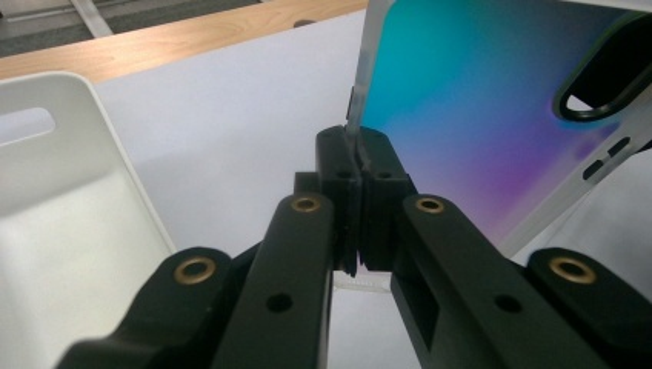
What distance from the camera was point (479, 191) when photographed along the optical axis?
150mm

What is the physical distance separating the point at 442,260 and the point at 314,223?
0.03 metres

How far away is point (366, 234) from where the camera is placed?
9.0 cm

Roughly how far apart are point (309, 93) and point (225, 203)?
0.17 metres

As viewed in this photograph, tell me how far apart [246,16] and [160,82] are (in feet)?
0.65

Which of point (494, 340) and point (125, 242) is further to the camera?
point (125, 242)

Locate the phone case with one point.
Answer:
(462,116)

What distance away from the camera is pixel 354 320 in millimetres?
250

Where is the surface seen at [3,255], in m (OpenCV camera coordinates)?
(-0.218, 0.048, 0.225)

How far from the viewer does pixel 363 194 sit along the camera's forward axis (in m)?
0.09

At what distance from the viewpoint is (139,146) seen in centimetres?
29.7

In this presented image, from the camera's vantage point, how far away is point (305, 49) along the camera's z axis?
42.5 centimetres

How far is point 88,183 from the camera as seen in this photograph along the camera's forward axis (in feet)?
0.87

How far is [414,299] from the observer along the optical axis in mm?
77

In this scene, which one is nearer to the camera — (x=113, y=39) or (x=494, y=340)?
(x=494, y=340)

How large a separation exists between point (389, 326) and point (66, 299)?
8.85 inches

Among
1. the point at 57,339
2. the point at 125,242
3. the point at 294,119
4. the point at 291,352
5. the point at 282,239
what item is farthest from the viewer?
the point at 294,119

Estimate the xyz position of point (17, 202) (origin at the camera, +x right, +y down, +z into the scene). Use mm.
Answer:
(-225, 13, 242)
